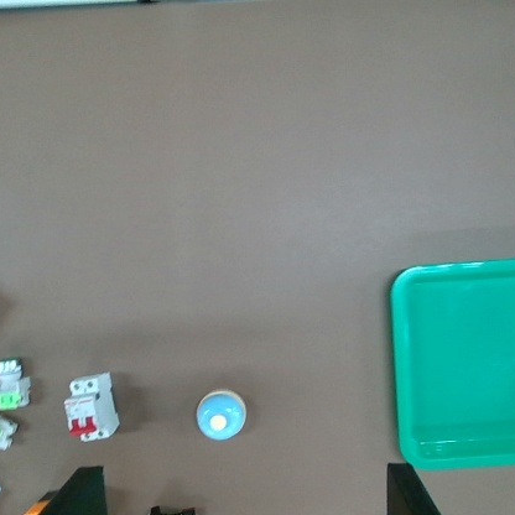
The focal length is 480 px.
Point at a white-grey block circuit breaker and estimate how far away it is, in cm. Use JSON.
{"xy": [92, 415], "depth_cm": 57.7}
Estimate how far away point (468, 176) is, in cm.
61.8
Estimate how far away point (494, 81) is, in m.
0.610
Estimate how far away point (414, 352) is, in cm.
63.3
